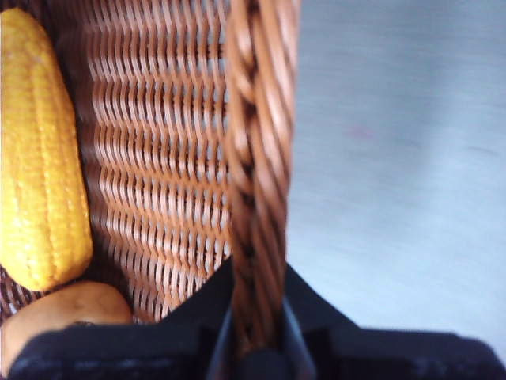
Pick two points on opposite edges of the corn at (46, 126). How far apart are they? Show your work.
Physical span ≈ 13.1 cm
Endpoints: (46, 34), (46, 290)
Apparent span = 290 − 34 = 256 px
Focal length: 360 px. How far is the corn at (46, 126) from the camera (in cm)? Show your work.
Depth = focal length × physical span ÷ apparent span = 360 × 13.1 ÷ 256 = 18.4 cm
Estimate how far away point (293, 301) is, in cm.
9.1
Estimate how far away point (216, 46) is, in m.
0.154
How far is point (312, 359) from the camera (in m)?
0.063
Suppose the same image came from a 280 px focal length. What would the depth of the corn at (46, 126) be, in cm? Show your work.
Depth = focal length × physical span ÷ apparent span = 280 × 13.1 ÷ 256 = 14.3 cm
